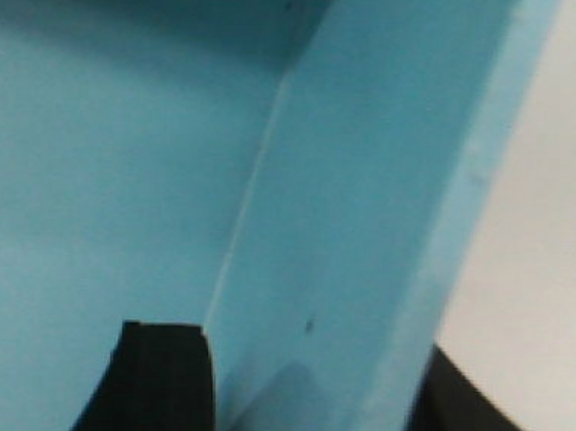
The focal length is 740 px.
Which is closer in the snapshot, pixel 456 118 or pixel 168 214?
pixel 456 118

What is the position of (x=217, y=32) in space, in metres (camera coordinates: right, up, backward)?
(-0.017, 0.044, -0.177)

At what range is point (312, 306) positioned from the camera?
9.7cm

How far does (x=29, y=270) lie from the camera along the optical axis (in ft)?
0.581

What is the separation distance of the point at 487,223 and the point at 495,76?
173mm

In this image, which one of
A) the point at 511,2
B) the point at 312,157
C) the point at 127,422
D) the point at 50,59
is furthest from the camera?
the point at 50,59

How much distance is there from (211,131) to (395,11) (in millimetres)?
83

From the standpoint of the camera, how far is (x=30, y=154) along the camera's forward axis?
174mm

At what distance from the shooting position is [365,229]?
0.086 m

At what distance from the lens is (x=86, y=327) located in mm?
182

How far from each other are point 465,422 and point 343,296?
19 millimetres

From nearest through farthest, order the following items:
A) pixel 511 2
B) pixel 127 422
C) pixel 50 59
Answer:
pixel 511 2 < pixel 127 422 < pixel 50 59

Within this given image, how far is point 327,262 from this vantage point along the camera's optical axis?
98 mm

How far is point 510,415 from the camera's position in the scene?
0.772ft

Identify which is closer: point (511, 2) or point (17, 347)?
point (511, 2)

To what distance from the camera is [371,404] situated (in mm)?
67

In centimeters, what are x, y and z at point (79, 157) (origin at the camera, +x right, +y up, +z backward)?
(-5.0, 1.4, -17.6)

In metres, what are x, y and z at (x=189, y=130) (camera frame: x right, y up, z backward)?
(-0.024, 0.021, -0.180)

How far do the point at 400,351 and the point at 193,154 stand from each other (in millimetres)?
121

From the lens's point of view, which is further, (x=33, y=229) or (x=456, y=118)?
(x=33, y=229)

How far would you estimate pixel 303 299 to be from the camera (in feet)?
0.339

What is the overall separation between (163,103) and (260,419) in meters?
0.097

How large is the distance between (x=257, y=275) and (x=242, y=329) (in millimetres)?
11
